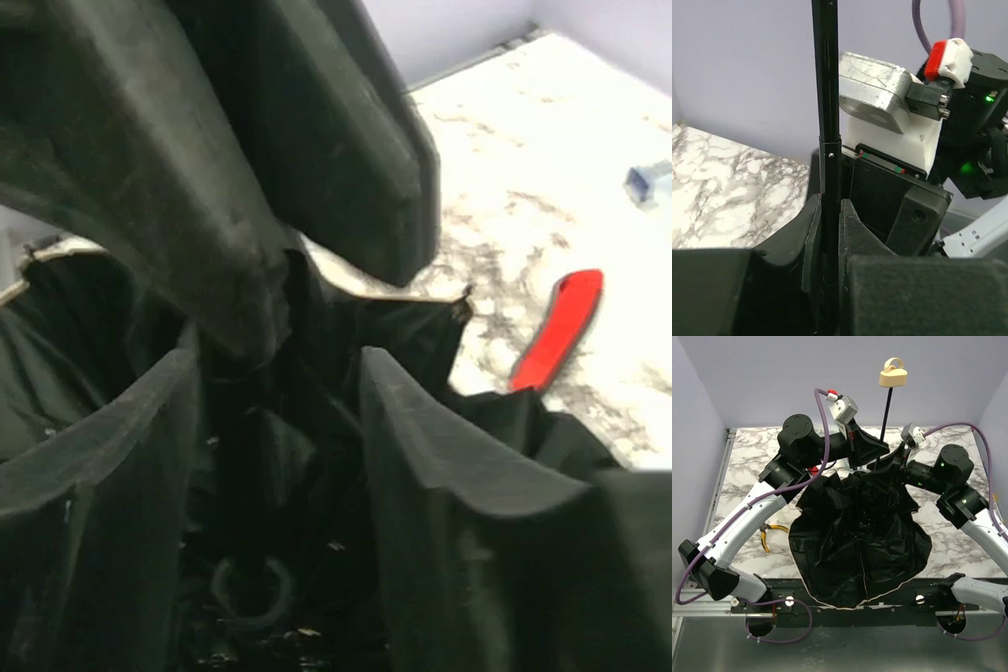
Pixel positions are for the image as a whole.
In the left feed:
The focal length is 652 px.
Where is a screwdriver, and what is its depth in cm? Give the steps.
Pixel: (555, 331)
Endpoints: (541, 323), (578, 342)
Size in pixels = √((578 - 541)² + (342 - 323)²) = 42 px
Real size ≈ 3.3 cm
Distance = focal length · real size / size in pixels = 652 · 3.3 / 42 = 51.2 cm
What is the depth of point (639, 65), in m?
0.748
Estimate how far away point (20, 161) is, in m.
0.089
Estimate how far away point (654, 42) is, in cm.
71.3
